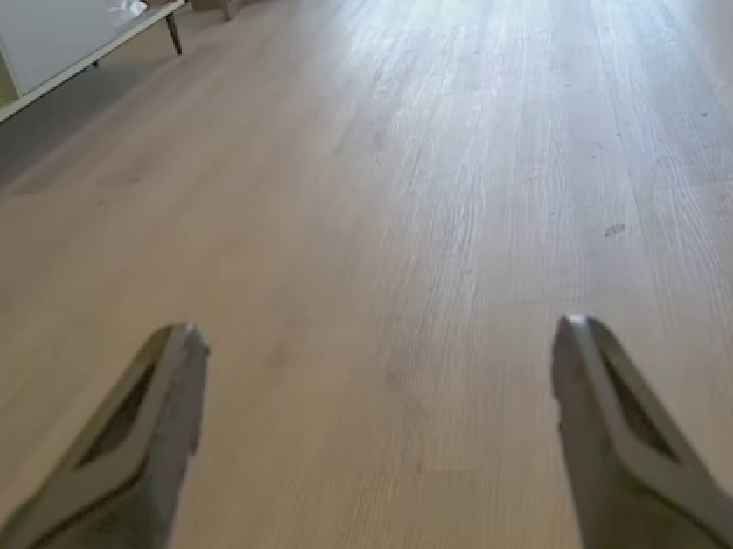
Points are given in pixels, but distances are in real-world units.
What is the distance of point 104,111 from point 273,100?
0.523 metres

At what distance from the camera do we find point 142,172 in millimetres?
1789

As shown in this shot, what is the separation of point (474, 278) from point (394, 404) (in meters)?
0.259

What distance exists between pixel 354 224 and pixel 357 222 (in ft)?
0.035

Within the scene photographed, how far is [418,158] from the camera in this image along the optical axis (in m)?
1.523

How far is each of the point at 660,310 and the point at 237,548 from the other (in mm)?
532

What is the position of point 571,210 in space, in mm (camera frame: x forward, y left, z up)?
(1243, -294, 93)

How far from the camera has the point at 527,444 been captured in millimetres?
863

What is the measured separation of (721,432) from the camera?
2.669 feet

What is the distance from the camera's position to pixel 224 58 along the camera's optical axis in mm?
2460

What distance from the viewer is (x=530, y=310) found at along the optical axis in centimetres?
105.4

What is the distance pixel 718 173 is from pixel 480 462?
643 mm

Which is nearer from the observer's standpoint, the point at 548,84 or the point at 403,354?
the point at 403,354

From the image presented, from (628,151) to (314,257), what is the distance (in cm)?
52.9

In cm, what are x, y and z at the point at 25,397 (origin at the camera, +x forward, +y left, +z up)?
(113.1, 43.9, -15.8)

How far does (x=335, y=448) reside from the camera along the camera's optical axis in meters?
0.921

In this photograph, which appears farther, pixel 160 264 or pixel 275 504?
pixel 160 264

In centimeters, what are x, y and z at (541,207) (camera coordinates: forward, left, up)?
(127.2, -25.8, 10.0)

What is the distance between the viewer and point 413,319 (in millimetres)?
1095

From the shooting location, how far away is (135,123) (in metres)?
2.101
